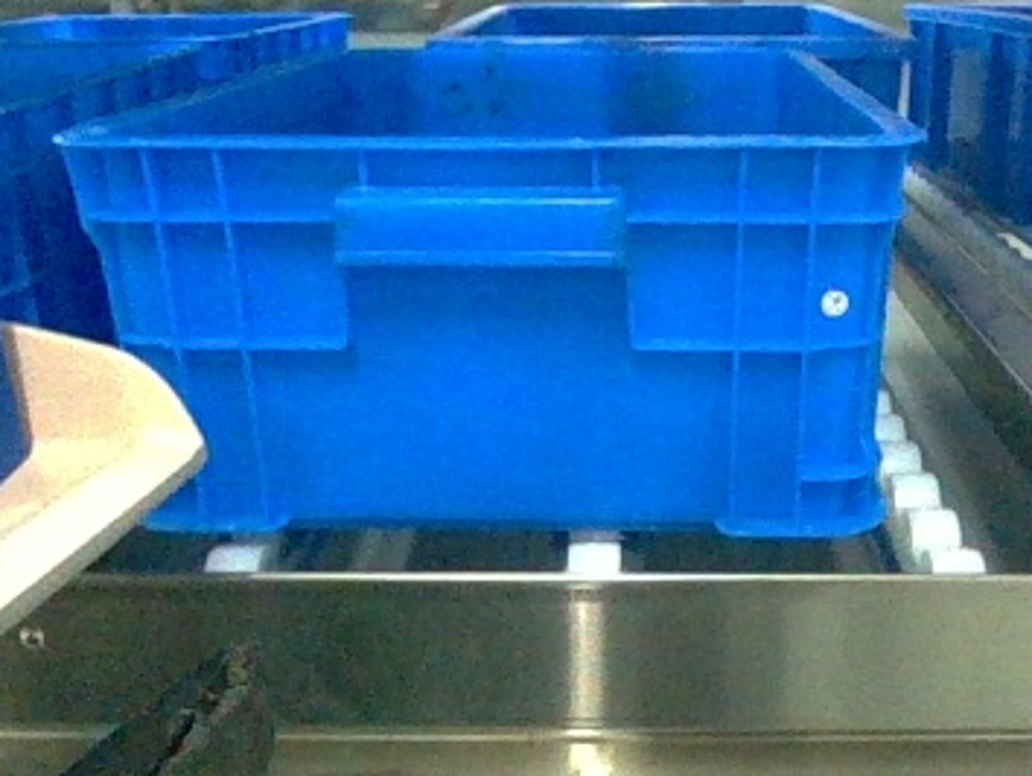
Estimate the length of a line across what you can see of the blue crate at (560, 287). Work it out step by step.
True size ≈ 29.7 cm
Opposite edges: (110, 283), (886, 291)
Apparent size = √((886 - 110)² + (291 - 283)²) = 776 px
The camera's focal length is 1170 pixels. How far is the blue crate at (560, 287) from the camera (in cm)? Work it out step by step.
Distance = focal length · true size / apparent size = 1170 · 29.7 / 776 = 44.8 cm
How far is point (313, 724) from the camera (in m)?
0.414
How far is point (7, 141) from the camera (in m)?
0.510
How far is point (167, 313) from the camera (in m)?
0.445
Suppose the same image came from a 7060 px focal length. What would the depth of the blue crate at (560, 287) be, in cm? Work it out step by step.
Distance = focal length · true size / apparent size = 7060 · 29.7 / 776 = 270.2 cm
